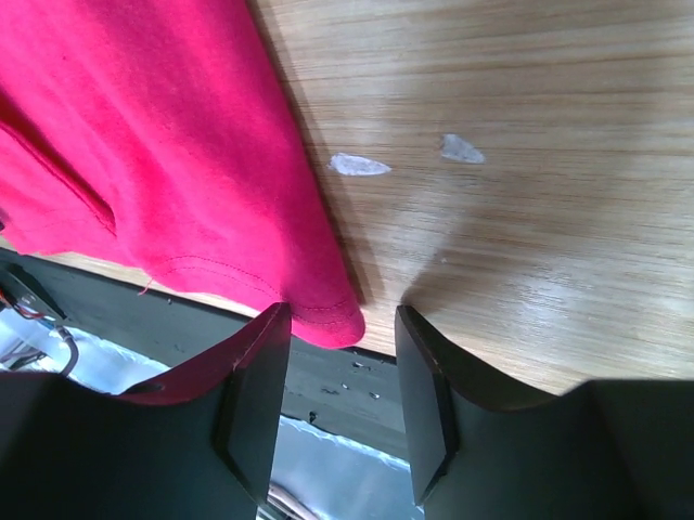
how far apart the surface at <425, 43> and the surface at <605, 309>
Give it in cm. approximately 8.0 centimeters
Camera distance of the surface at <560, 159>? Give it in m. approximately 0.086 meters
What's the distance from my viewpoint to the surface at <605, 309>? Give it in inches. approximately 4.3 inches
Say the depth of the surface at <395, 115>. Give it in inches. approximately 3.8 inches
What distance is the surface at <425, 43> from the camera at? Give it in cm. approximately 8.1 centimeters
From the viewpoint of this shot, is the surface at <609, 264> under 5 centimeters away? no
